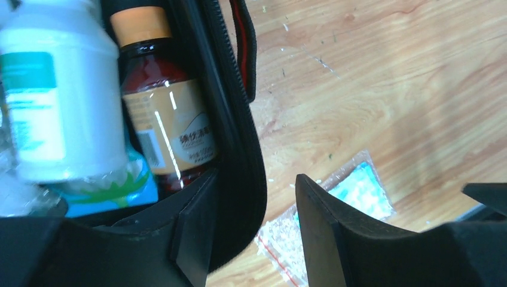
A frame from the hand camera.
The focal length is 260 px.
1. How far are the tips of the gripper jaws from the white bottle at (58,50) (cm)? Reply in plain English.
From the fingertips, the distance to the white bottle at (58,50) comes to 10.9 cm.
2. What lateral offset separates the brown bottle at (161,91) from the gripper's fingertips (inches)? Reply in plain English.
Measured left/right from the fingertips, the brown bottle at (161,91) sits 2.0 in left.
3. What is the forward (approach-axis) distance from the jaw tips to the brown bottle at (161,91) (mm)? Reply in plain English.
The approach-axis offset between the TCP and the brown bottle at (161,91) is 24 mm.
